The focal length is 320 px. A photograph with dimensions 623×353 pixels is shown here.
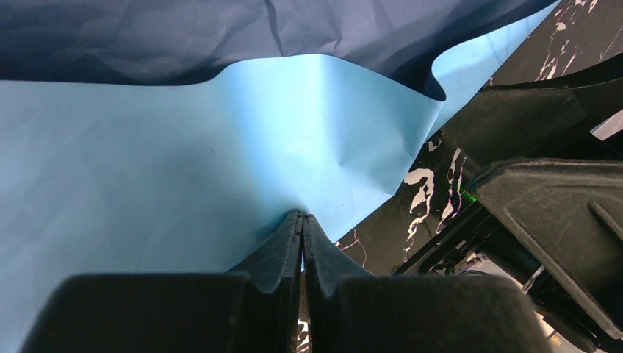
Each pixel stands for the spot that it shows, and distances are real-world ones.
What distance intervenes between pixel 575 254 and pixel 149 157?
0.474ft

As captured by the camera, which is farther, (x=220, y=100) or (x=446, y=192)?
(x=446, y=192)

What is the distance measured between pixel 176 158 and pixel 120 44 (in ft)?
0.109

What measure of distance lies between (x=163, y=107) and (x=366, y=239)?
15.5 centimetres

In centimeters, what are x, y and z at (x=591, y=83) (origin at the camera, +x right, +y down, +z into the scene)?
(13.3, -4.5, 14.5)

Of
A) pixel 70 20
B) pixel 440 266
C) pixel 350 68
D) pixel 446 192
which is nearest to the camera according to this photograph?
pixel 70 20

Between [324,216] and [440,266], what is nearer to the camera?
[324,216]

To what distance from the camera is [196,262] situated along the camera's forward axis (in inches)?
4.65

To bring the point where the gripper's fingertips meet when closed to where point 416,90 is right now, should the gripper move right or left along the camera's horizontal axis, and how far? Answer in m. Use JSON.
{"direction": "right", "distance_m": 0.054}

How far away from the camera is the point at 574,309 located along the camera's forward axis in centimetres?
25.7

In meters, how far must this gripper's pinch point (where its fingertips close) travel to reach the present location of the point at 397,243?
0.117

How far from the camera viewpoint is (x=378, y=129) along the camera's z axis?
5.30 inches

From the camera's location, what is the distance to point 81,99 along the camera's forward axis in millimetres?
74

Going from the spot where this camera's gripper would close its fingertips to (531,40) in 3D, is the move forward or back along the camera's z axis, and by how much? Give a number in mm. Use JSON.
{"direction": "forward", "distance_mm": 34}

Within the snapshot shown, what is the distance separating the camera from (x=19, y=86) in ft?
0.224

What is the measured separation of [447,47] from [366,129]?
0.185 ft

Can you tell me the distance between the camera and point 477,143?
16.6 cm

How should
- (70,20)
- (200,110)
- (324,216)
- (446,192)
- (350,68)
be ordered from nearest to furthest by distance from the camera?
1. (70,20)
2. (200,110)
3. (350,68)
4. (324,216)
5. (446,192)

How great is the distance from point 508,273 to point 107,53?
0.362 meters

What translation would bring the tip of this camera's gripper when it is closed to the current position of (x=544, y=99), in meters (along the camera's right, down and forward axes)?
(0.116, -0.056, 0.001)

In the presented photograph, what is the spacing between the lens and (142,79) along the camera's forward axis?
84 mm

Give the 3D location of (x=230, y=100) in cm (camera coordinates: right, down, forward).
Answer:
(-2.3, -2.4, 9.5)

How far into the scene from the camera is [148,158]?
90mm

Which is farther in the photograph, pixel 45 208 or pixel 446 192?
pixel 446 192

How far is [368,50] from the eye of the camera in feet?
0.392

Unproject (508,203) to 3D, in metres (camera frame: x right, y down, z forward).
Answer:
(0.065, 0.008, 0.100)

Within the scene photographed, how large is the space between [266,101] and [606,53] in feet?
1.046
